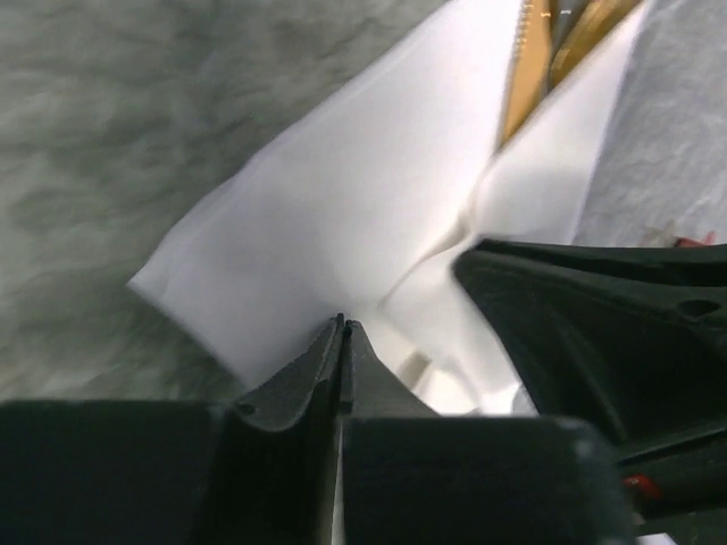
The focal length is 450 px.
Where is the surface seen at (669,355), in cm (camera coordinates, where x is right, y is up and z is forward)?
(8.2, -2.1, 11.7)

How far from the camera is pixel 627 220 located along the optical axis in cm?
26.6

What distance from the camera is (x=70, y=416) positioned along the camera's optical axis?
0.034 m

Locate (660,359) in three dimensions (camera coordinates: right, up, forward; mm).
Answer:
(81, -23, 119)

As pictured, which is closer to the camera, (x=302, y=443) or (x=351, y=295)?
(x=302, y=443)

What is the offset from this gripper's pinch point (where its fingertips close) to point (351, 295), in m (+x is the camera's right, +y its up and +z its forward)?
(0.002, 0.011, 0.002)

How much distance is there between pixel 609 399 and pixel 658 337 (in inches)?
0.97

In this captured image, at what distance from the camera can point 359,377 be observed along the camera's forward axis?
9.3 cm

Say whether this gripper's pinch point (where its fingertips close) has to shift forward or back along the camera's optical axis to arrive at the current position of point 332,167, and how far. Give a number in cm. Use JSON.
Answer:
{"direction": "back", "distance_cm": 2.3}

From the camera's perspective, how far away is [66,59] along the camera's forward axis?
8.2 cm

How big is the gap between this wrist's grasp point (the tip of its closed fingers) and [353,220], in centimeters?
3.6

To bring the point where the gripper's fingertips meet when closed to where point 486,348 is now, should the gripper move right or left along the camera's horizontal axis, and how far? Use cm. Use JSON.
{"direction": "right", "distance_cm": 5.9}

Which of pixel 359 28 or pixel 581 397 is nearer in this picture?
pixel 359 28

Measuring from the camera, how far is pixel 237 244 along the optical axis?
119 mm

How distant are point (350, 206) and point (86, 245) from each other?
0.231ft

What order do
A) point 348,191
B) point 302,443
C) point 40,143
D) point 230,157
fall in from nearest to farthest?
point 302,443, point 40,143, point 230,157, point 348,191

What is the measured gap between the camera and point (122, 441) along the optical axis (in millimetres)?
32

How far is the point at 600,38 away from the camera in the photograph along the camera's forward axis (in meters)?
0.170

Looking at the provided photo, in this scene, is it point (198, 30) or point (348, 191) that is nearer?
point (198, 30)

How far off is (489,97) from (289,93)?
0.075m

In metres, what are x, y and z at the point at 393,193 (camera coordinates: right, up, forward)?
(0.010, 0.026, 0.144)

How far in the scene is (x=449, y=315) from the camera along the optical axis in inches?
6.96

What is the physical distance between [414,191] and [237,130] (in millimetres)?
63

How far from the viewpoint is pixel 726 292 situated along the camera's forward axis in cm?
11.0

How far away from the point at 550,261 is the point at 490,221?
0.028 metres

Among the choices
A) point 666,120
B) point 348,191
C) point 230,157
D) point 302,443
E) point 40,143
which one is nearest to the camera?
point 302,443

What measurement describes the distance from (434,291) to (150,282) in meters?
0.101
